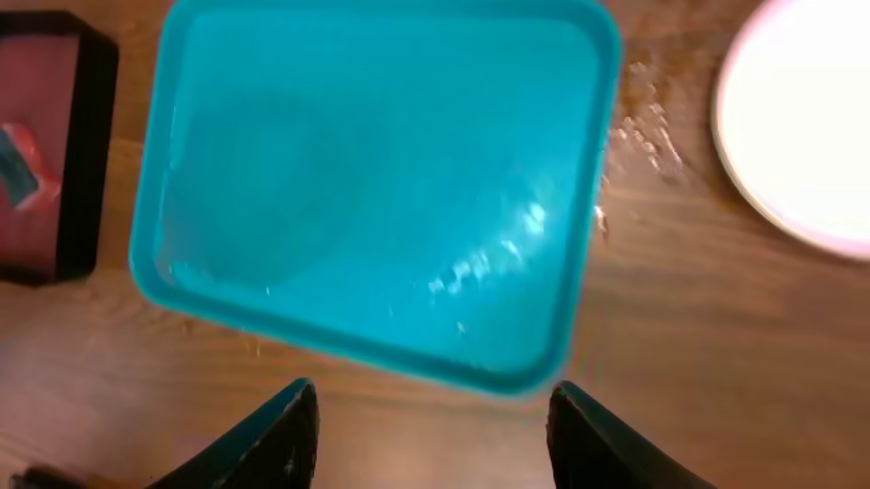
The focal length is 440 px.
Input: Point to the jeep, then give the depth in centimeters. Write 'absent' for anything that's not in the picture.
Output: absent
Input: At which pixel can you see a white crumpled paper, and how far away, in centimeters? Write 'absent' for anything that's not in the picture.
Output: absent
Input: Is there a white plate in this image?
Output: Yes
